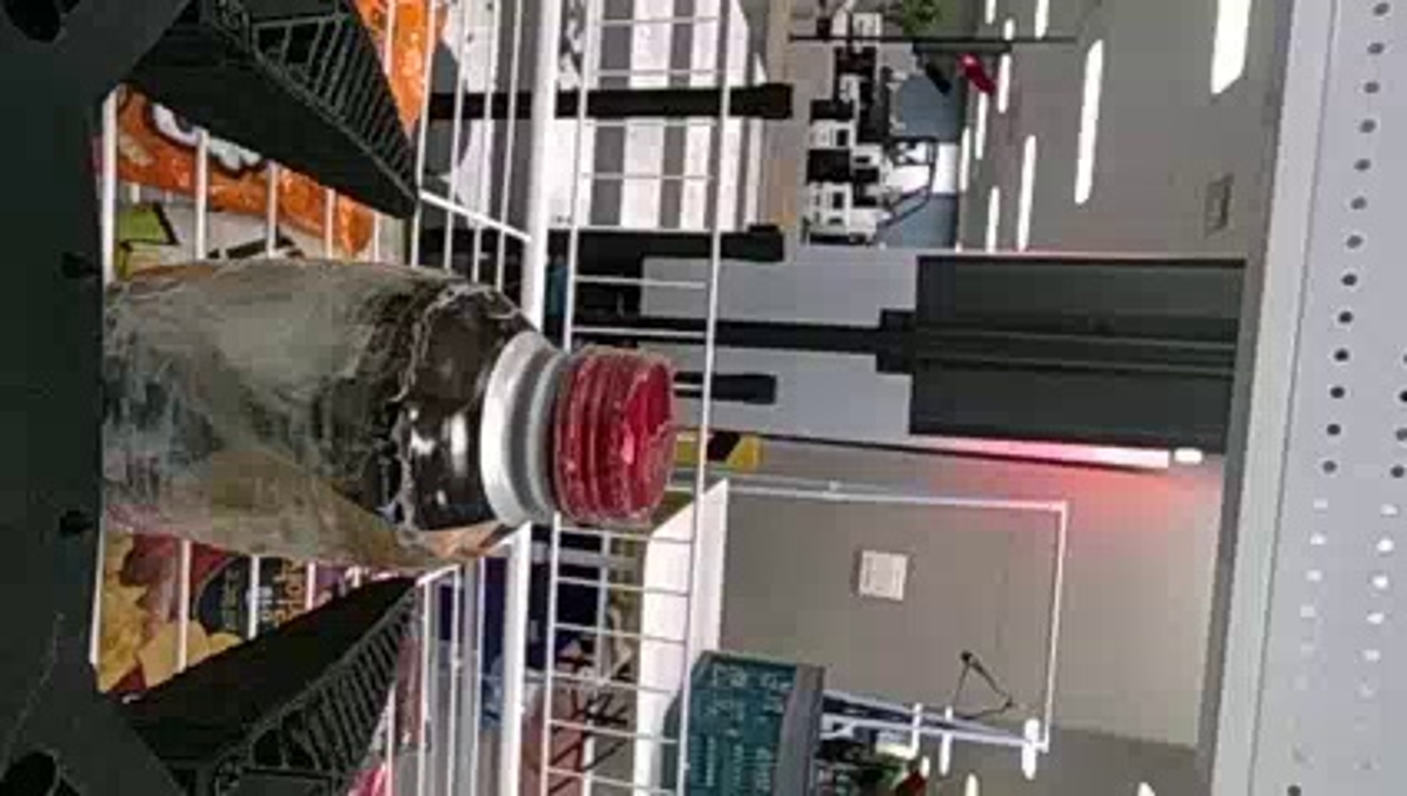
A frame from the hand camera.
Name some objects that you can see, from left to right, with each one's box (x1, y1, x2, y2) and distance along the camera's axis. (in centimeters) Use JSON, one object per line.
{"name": "orange snack bag", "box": [116, 0, 445, 255], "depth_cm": 33.4}
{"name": "white metal frame", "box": [1205, 0, 1407, 796], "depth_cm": 30.9}

